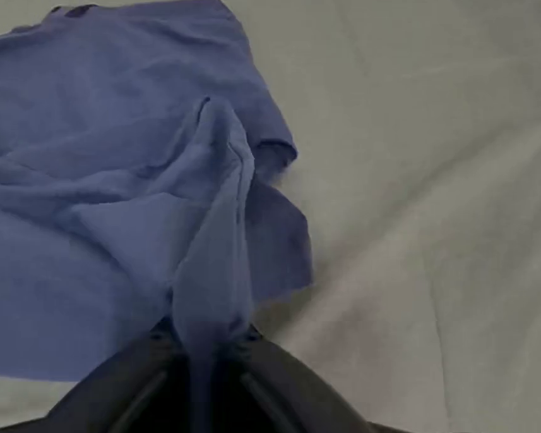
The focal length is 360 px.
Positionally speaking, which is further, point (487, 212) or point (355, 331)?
point (487, 212)

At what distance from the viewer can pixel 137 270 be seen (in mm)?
150

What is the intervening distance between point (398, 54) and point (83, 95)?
270 millimetres

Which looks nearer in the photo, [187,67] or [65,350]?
[65,350]

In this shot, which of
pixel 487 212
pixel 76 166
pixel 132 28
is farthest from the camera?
pixel 132 28

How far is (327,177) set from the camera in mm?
220

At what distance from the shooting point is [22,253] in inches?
6.23

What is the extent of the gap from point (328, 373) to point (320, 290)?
0.04 m

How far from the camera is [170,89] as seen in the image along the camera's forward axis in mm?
224

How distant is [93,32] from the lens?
10.00 inches

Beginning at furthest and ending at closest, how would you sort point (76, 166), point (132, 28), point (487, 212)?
1. point (132, 28)
2. point (487, 212)
3. point (76, 166)

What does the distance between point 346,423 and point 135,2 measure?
1.391 feet

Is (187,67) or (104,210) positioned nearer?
(104,210)

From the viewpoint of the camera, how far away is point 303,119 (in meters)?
0.24

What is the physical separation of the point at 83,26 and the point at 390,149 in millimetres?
278

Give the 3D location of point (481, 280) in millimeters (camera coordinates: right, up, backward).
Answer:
(126, -42, -193)

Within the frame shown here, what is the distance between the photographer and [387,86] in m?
0.27

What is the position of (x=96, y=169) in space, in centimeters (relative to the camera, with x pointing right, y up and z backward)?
(-10.1, 2.6, -19.1)

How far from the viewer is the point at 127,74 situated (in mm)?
229

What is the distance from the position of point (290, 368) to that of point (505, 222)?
203 millimetres

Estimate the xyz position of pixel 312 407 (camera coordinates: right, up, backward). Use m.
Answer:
(0.009, -0.038, -0.067)

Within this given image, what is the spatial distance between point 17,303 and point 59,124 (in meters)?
0.13

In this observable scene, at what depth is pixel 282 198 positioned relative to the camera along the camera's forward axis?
0.19m
